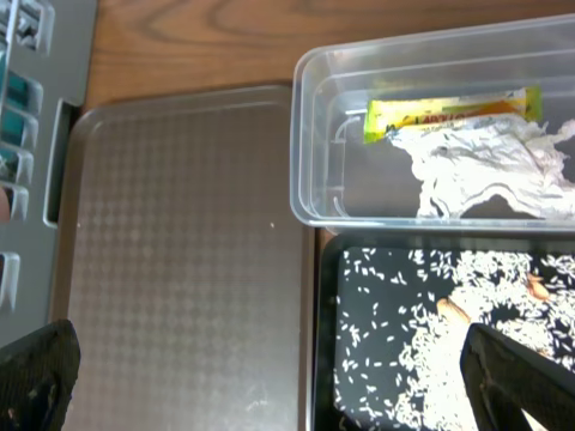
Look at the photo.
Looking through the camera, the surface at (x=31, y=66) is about 39.8 centimeters away.
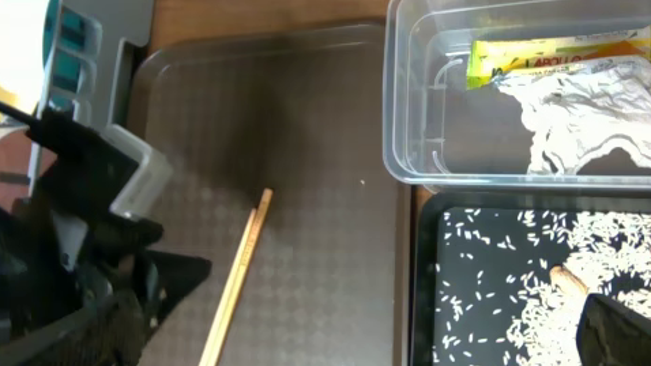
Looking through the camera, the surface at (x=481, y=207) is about 34.0 centimeters away.
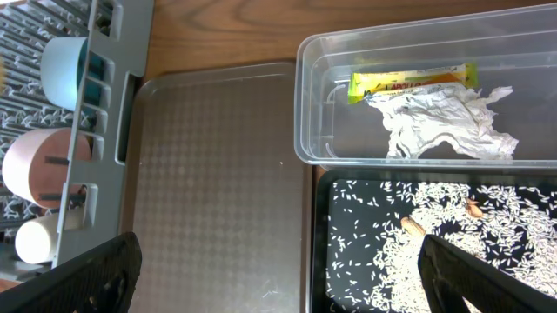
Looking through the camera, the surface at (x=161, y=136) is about 44.7 centimeters away.
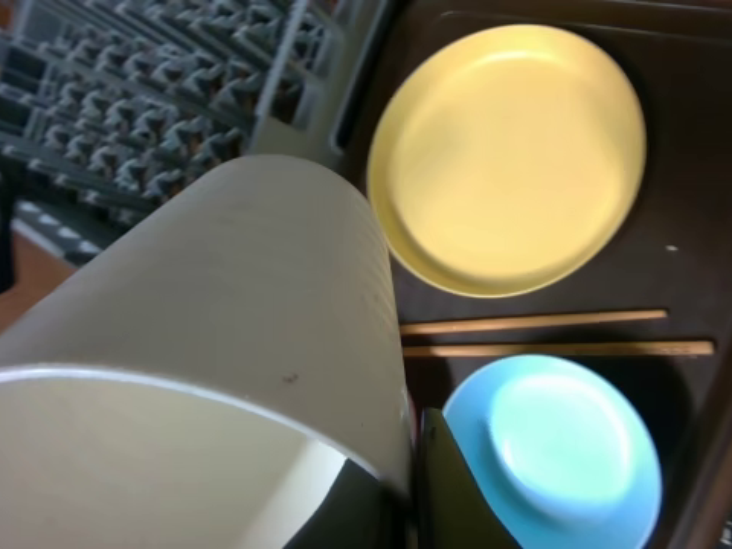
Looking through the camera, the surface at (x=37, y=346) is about 6.9 centimeters away.
